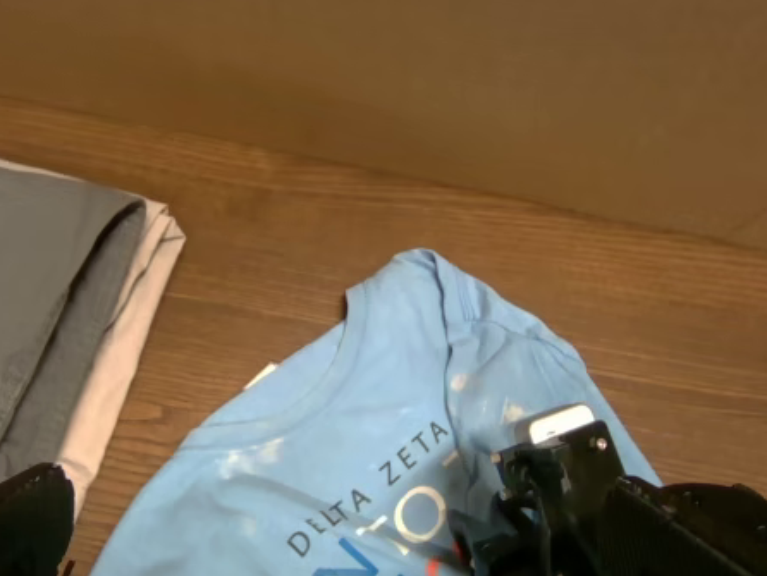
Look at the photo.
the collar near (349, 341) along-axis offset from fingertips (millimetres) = 311
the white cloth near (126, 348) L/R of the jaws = left
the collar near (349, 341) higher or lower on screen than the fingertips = higher
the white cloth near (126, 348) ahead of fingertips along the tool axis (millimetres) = 278
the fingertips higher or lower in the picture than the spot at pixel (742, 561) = higher
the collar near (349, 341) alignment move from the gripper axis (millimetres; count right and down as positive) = 7, 152
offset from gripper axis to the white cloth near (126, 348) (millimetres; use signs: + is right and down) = -157, 139
